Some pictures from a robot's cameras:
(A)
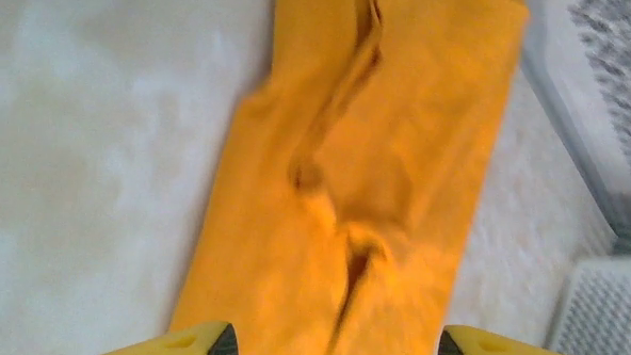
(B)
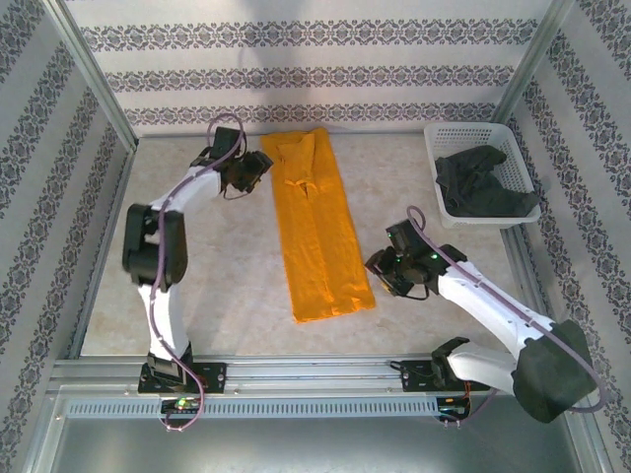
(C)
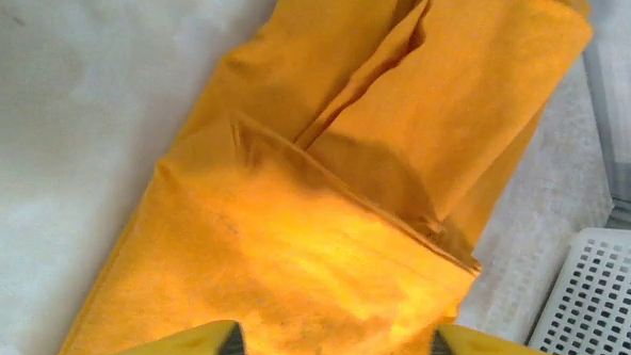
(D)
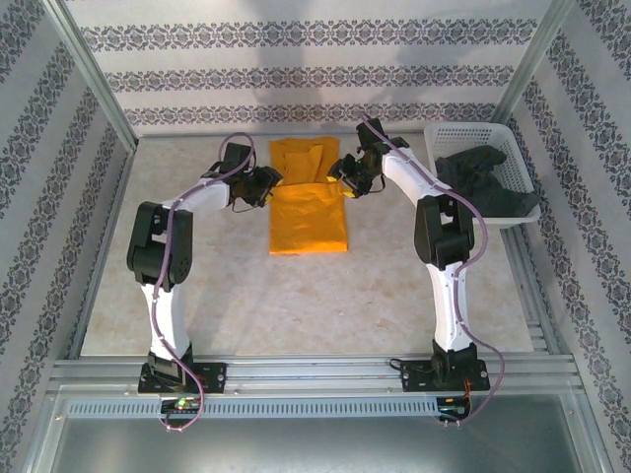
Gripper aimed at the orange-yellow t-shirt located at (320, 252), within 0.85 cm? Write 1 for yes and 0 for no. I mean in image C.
0

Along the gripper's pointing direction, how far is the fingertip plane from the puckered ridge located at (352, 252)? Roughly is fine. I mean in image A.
14 cm forward.

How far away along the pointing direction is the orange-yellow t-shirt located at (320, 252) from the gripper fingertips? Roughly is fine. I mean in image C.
I'd say 7 cm.

